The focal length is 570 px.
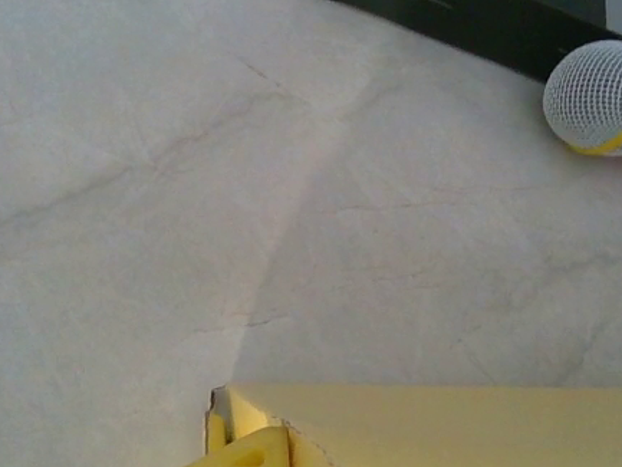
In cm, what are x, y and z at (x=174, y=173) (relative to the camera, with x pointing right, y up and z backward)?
(-5.3, 2.3, -21.7)

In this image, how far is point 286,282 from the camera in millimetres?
210

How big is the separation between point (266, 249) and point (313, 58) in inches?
3.99

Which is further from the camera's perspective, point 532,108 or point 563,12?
point 532,108

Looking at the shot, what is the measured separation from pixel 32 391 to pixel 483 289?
172 mm

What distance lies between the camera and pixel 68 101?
217mm

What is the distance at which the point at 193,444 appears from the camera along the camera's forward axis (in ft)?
0.579

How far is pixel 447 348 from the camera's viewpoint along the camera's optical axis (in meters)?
0.217

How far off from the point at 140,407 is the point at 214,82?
13.7cm

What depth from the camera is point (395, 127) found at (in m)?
0.259

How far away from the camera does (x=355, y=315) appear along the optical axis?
0.212m

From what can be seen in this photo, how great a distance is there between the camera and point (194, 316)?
0.639 ft

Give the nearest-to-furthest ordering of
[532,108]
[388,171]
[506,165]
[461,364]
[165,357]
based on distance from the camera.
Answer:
[165,357] < [461,364] < [388,171] < [506,165] < [532,108]

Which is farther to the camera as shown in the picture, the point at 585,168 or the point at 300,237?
the point at 585,168

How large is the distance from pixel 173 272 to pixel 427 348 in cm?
9.9

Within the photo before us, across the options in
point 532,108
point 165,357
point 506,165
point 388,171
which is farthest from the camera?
point 532,108

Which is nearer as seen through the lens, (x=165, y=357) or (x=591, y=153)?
(x=165, y=357)

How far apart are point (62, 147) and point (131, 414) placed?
0.335 feet

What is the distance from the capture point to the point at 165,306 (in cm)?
19.3

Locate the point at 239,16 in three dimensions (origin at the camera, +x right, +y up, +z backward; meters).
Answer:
(-0.033, 0.099, -0.261)

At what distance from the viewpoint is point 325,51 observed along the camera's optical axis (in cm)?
26.7

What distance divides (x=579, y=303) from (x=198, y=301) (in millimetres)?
162

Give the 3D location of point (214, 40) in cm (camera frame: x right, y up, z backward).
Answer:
(-4.3, 8.5, -25.1)
